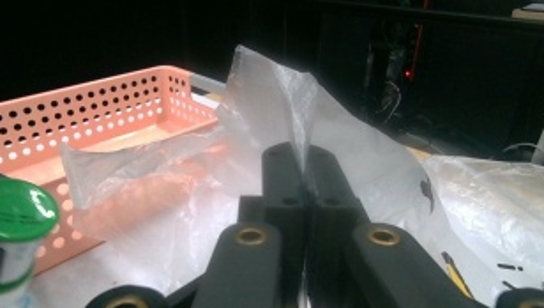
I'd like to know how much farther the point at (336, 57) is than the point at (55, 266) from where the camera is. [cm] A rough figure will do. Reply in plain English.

The difference in camera distance, the point at (336, 57) minus the point at (55, 266), is 126 centimeters.

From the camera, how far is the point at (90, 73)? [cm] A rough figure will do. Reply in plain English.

The point at (90, 73) has a depth from the camera of 128 centimeters.

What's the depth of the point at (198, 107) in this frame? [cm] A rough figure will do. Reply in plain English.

The image puts the point at (198, 107) at a depth of 51 centimeters.

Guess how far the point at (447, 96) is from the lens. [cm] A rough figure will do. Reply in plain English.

The depth of the point at (447, 96) is 190 centimeters.

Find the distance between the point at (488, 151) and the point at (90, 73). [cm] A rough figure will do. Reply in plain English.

Between the point at (488, 151) and the point at (90, 73), the distance is 164 centimeters.

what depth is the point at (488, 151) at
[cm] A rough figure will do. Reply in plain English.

As far as I can tell, the point at (488, 151) is 171 centimeters from the camera.

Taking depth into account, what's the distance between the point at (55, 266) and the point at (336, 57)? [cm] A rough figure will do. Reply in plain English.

A straight line from the point at (55, 266) to the point at (336, 57) would be 142 centimeters long.

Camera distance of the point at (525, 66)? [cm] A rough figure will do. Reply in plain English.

The image puts the point at (525, 66) at a depth of 154 centimeters.

